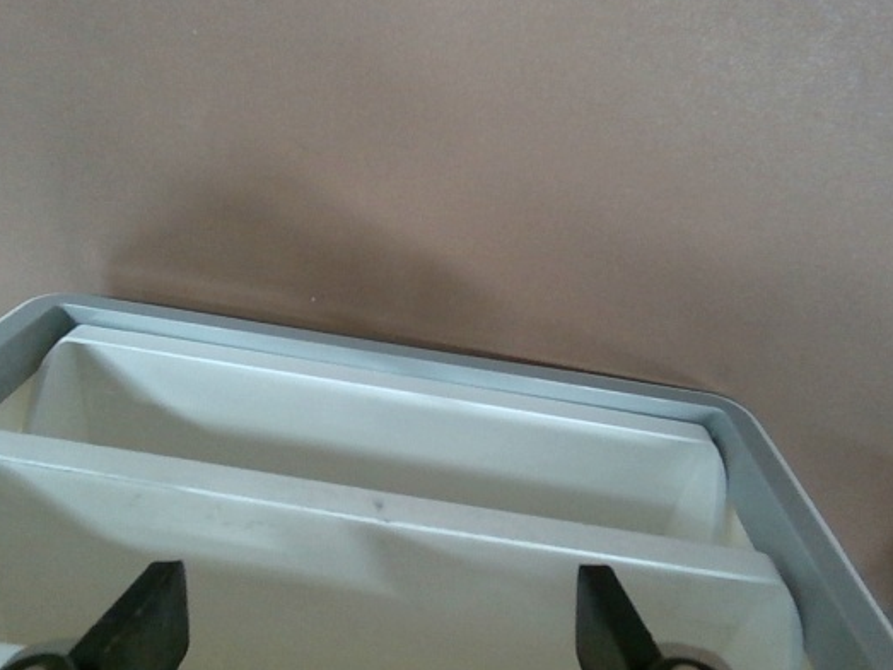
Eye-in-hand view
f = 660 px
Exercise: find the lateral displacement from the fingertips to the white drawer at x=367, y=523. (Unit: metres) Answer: 0.006 metres left
